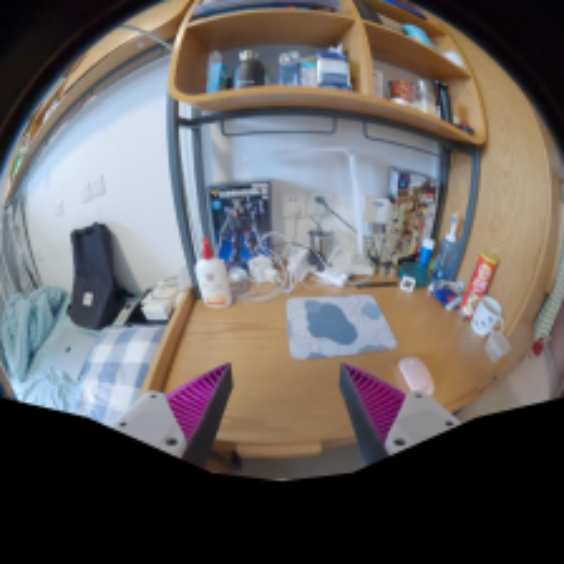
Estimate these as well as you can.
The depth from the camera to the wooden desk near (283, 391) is 16 in.
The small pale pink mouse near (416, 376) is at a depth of 15 in.
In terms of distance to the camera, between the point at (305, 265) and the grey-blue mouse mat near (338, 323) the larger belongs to the point at (305, 265).
